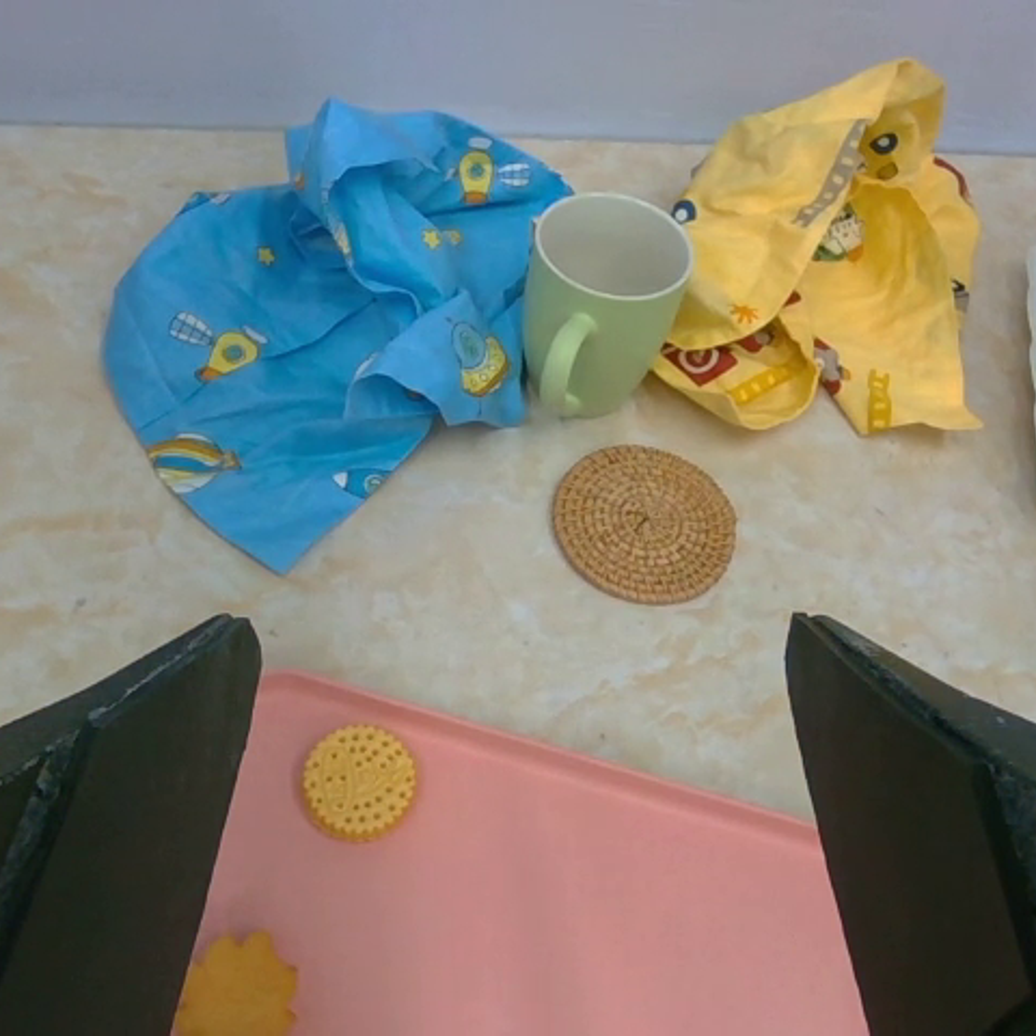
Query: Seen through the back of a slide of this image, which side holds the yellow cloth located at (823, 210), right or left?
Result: left
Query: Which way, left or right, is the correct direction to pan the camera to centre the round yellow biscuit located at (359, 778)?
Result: left
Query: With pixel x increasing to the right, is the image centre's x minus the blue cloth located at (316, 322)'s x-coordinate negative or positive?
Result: positive
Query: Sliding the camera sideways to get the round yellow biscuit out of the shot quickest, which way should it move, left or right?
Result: right
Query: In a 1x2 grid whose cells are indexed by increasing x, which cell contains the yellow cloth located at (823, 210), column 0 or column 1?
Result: column 1
